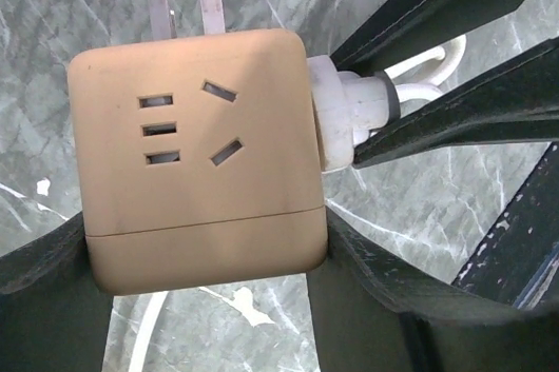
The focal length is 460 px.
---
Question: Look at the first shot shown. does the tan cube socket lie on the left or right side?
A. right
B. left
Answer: B

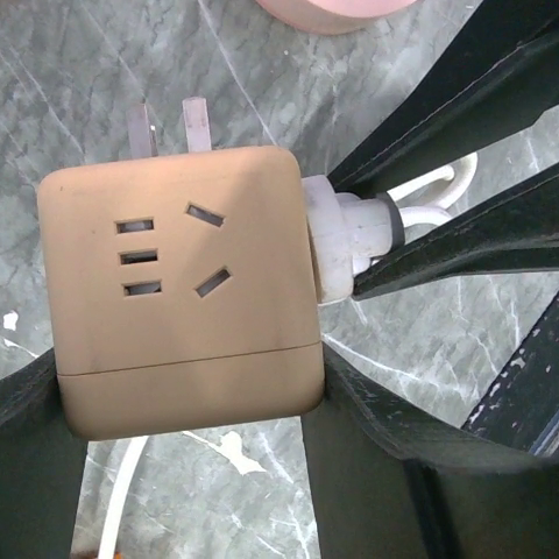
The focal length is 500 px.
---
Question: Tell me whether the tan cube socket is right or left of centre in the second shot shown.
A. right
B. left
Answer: B

